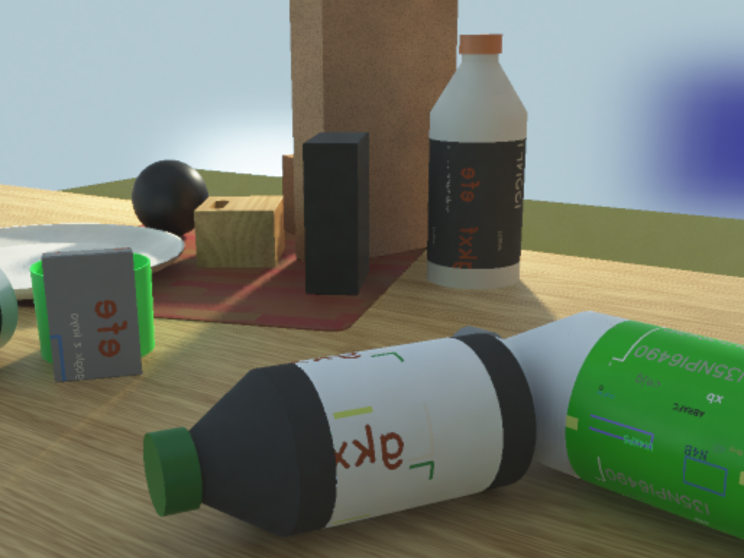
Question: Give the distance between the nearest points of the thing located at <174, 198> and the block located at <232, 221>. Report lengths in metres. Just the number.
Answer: 0.04

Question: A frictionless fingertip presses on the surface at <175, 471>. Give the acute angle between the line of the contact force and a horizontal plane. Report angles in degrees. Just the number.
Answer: 24

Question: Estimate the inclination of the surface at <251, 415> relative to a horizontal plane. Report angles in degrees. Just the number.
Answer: 44

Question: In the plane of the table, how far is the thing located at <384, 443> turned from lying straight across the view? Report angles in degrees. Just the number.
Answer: 27

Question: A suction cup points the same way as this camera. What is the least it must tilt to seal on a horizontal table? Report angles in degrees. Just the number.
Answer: 76

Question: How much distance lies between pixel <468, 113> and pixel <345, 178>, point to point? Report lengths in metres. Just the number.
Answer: 0.10

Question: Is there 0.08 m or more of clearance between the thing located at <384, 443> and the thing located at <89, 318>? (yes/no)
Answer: yes

